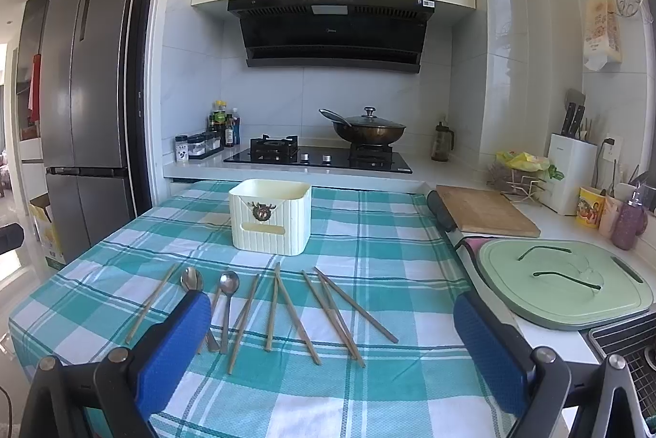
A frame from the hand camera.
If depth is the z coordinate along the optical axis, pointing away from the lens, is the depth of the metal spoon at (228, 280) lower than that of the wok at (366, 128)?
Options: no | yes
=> yes
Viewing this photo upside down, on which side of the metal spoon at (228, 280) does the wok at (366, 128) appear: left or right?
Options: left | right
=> left
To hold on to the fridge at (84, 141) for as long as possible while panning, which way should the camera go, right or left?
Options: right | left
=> left
